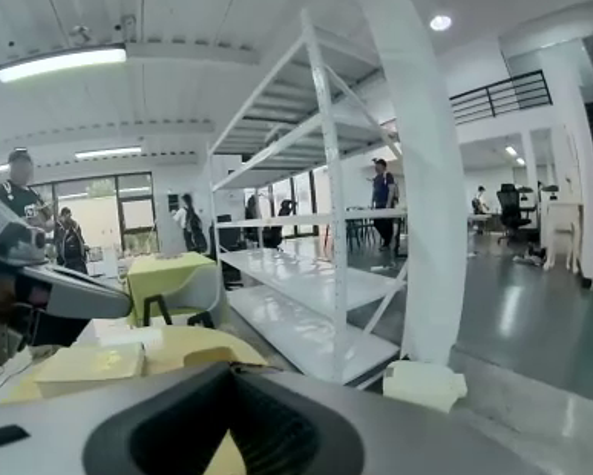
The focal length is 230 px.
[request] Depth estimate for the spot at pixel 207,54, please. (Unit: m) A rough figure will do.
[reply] Its depth is about 1.87 meters.
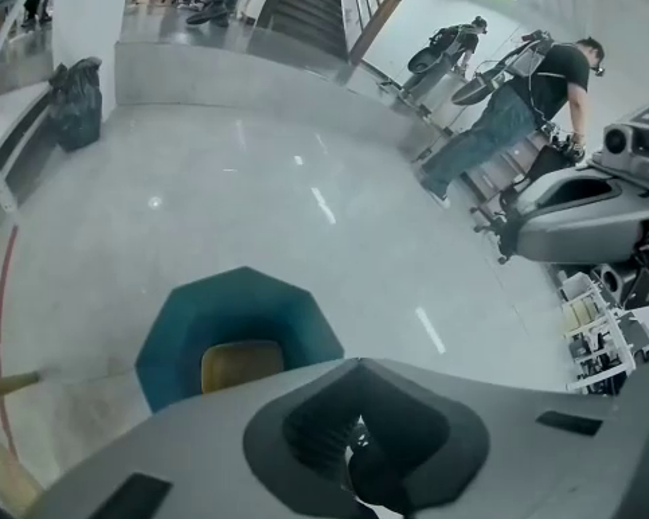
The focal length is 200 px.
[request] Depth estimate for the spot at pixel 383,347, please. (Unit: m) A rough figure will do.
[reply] Its depth is about 0.59 meters.
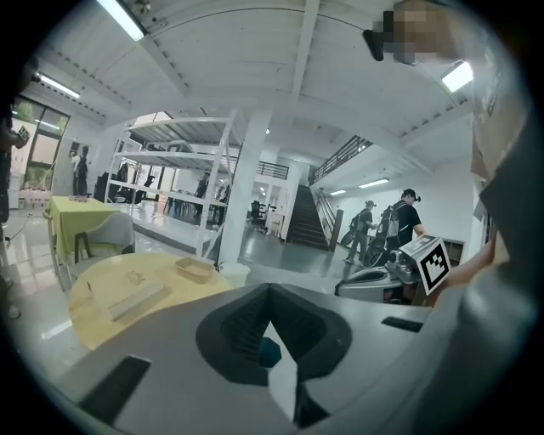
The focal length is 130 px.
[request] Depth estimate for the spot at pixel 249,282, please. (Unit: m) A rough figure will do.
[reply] Its depth is about 1.74 meters.
